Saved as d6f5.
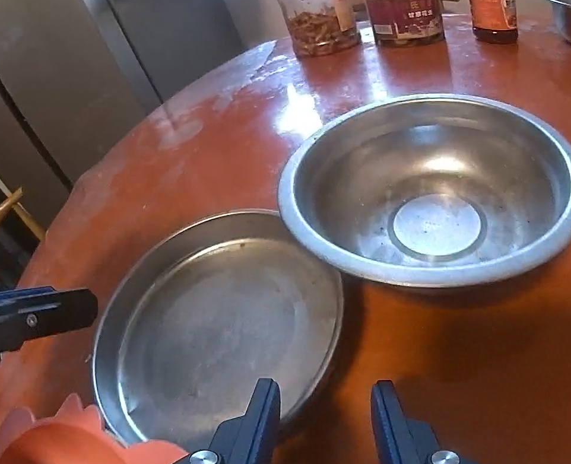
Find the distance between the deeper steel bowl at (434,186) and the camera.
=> I'd estimate 20.4 cm.
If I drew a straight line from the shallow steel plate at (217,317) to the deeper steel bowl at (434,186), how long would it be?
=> Best guess: 14.4 cm.
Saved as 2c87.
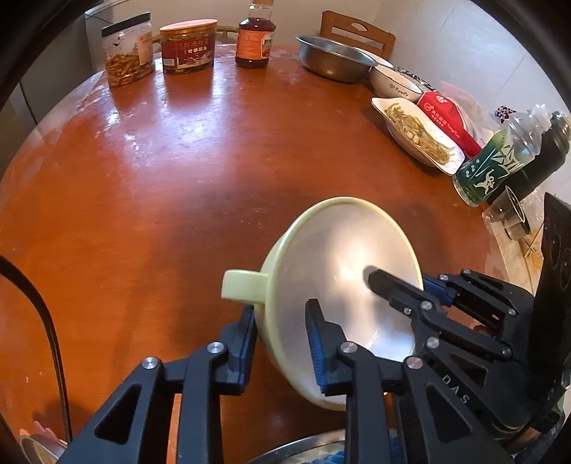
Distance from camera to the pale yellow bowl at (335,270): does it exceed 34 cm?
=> No
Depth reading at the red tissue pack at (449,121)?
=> Maybe 25.5 cm.
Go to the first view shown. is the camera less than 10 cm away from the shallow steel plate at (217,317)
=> No
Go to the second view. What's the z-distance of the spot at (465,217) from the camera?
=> Its depth is about 24.1 cm.
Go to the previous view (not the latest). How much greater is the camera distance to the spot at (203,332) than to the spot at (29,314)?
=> Close to 5.6 cm.
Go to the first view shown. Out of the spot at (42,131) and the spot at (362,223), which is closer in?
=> The spot at (362,223) sits closer.
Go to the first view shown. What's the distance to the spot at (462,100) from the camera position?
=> 19.1 cm or so.
